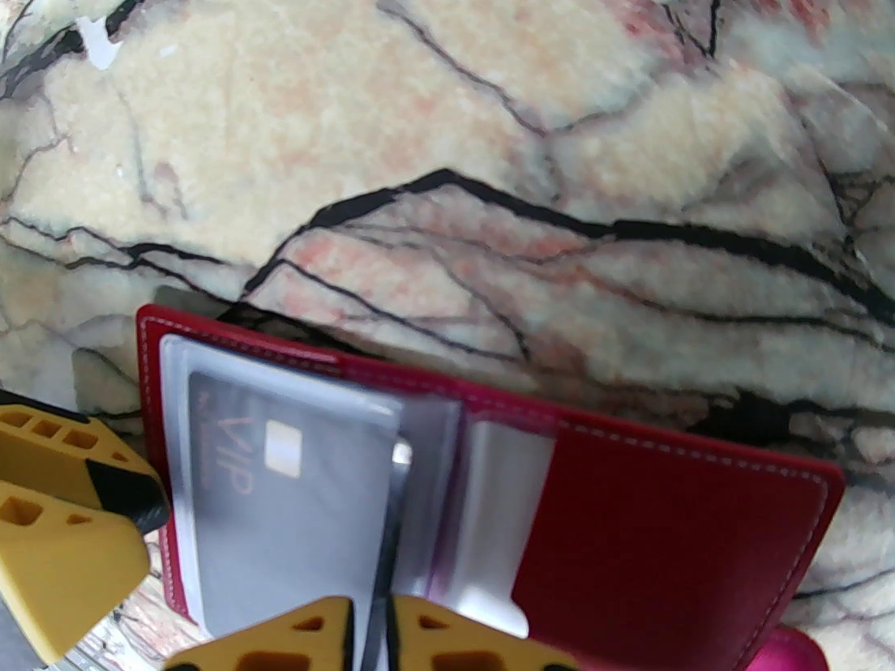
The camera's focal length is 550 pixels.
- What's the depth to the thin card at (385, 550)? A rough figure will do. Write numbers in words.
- ten centimetres
